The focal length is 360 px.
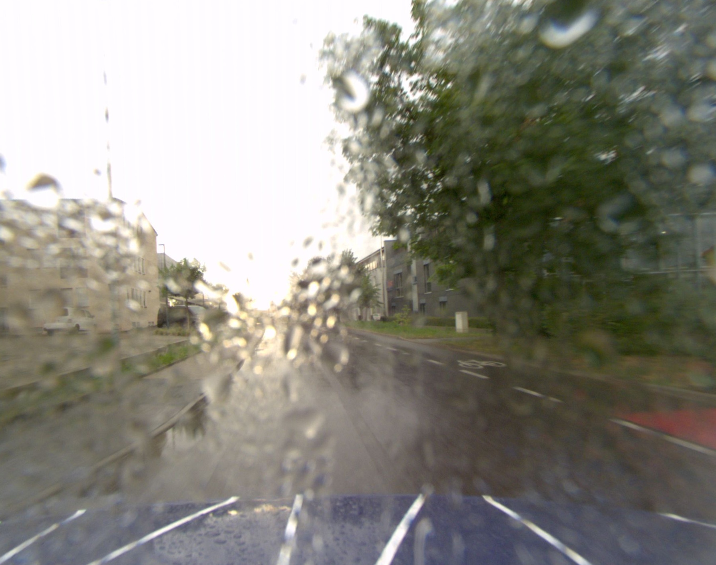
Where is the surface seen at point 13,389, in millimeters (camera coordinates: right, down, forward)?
(-6183, 1894, 5519)

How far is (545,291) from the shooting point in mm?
12601

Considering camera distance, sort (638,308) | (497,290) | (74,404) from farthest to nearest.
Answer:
(497,290) > (638,308) > (74,404)

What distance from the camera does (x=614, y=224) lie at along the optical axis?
8.57 meters

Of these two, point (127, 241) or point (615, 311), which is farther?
point (127, 241)

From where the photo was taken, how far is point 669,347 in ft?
27.5

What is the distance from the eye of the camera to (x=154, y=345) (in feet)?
45.5

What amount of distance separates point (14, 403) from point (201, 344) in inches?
458

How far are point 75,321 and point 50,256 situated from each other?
28.8 ft

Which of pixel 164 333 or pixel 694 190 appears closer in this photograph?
pixel 694 190

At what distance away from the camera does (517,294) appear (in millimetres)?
13522

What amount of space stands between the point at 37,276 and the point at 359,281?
29.9 metres

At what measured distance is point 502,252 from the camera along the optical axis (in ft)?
37.3

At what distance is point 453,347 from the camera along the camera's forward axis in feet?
42.4

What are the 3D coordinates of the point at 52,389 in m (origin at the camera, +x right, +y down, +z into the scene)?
(-5.35, 1.86, 5.50)

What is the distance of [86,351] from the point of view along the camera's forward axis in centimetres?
1189

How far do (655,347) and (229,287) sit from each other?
1389 inches

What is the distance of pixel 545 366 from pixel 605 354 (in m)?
1.31

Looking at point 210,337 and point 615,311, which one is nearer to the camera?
point 615,311

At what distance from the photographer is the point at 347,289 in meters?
39.4

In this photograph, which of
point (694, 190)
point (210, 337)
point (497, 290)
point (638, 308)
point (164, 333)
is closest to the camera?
point (694, 190)

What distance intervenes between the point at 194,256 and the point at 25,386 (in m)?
15.8

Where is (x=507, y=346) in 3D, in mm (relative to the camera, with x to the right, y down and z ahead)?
(4360, 1954, 11644)
